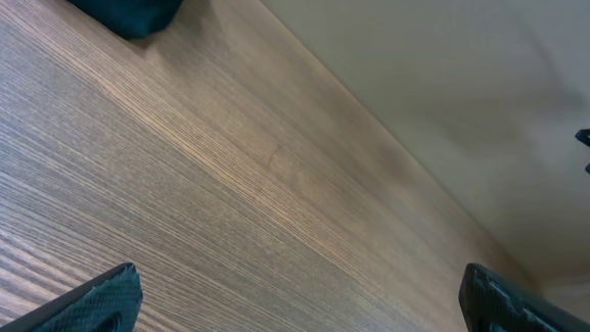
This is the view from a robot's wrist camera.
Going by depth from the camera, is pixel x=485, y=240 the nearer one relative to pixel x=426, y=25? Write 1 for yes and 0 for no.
0
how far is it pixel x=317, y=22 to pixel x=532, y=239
721 millimetres
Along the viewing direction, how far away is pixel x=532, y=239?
787 millimetres
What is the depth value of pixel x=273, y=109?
411 millimetres
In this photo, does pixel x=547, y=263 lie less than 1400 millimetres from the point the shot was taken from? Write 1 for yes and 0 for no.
1
